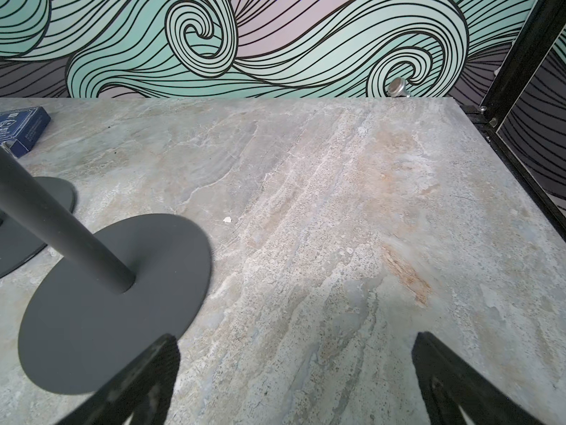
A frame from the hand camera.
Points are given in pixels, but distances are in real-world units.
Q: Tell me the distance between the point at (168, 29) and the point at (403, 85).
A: 384 mm
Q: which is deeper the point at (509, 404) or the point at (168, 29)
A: the point at (168, 29)
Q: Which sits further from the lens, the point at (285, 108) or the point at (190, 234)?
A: the point at (285, 108)
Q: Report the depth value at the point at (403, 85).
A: 382 mm
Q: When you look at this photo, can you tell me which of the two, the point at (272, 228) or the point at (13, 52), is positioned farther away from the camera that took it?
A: the point at (13, 52)
